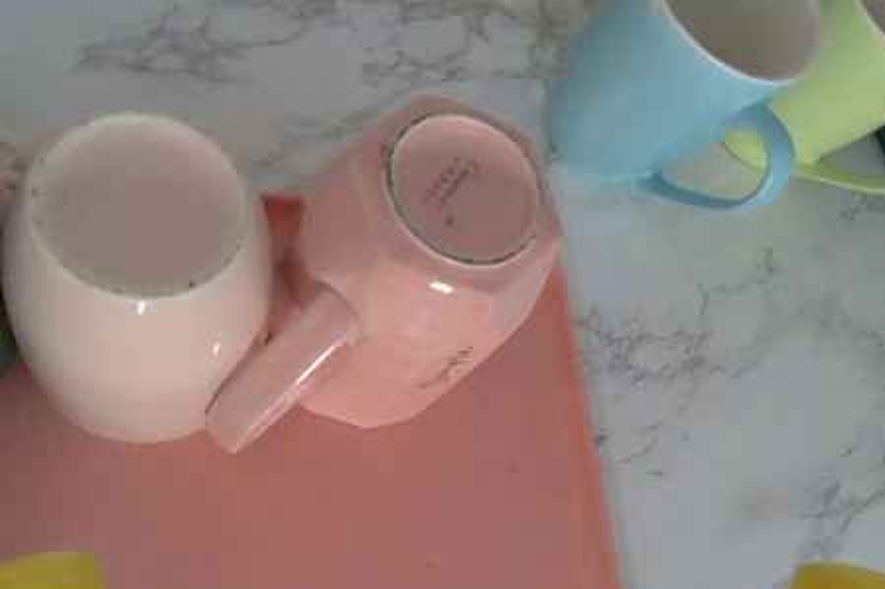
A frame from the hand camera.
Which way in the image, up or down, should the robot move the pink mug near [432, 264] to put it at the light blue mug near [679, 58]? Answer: up
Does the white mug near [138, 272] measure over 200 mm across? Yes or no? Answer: no
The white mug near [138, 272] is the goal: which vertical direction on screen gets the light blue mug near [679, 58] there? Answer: down
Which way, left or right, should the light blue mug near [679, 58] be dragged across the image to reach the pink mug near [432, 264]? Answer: left
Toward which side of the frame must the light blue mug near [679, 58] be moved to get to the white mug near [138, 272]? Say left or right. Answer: left
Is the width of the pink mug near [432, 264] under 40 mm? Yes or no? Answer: no
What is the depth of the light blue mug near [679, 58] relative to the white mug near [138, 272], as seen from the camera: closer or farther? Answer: farther
